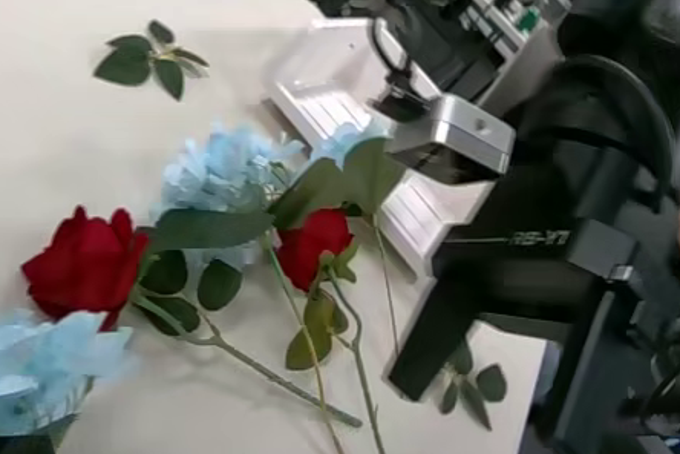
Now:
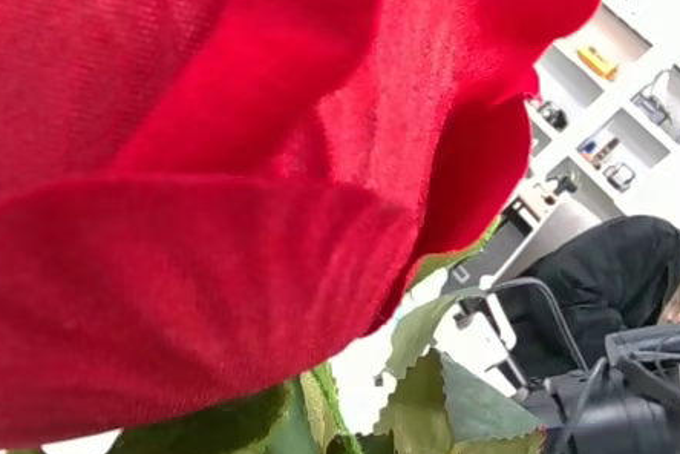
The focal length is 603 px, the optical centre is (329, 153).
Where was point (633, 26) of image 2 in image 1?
out of view
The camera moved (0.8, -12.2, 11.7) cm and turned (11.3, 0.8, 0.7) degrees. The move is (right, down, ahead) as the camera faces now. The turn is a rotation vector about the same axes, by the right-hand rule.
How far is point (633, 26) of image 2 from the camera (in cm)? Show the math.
Same point in image 1: out of view, so can't triangulate
Depth ~ 520.4 cm
